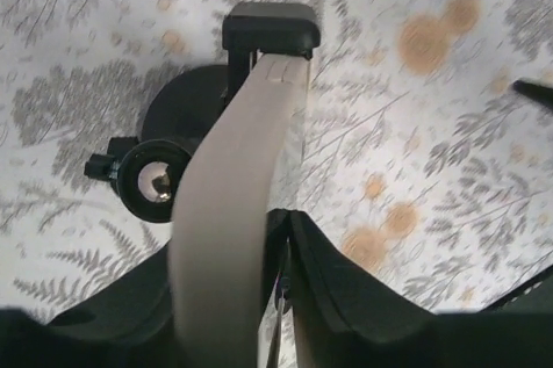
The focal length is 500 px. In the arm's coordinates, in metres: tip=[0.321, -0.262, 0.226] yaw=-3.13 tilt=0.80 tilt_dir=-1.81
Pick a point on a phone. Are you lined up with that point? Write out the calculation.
Phone: at (236, 186)
Where the gripper would land if lowered vertically: (183, 148)
Gap right in the image ≈ -0.019 m, after correcting for the viewing angle (in raw pixels, the point is right of the landing spot)
Gap up in the image ≈ 0.021 m, after correcting for the viewing angle (in raw pixels, the point is below the landing spot)
Image right, in the arm's axes = (cos(yaw), sin(yaw)) = (cos(-3.13), sin(-3.13)) = (-1.000, -0.012)
Image up, in the arm's axes = (-sin(yaw), cos(yaw)) = (0.012, -1.000)
Move = gap right × image right + gap up × image up = -0.019 × (-1.000, -0.012) + 0.021 × (0.012, -1.000) = (0.019, -0.021) m
Goal = tip + move = (0.321, -0.262) + (0.019, -0.021) = (0.340, -0.283) m
Distance to move = √(0.019² + (-0.021)²) = 0.028 m
Lined up (within 0.02 m)? 0.028 ≥ 0.02, so no
